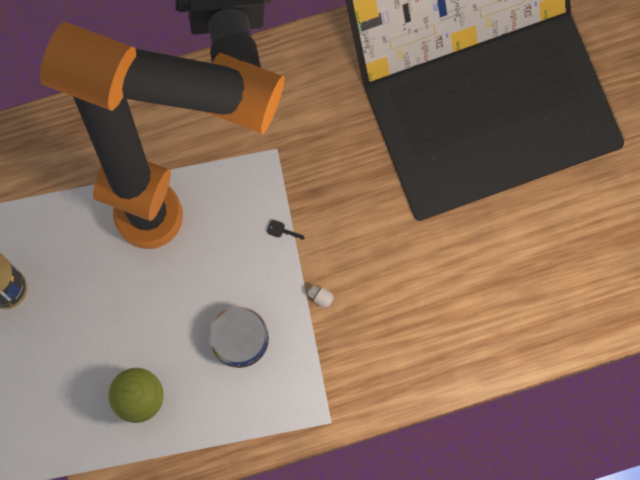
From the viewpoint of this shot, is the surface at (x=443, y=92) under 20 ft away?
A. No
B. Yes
B
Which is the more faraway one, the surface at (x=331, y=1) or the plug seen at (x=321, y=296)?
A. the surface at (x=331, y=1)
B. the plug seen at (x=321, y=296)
A
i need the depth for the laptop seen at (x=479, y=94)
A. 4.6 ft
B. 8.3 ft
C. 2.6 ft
B
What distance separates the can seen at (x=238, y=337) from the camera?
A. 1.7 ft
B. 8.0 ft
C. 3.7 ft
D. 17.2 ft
B
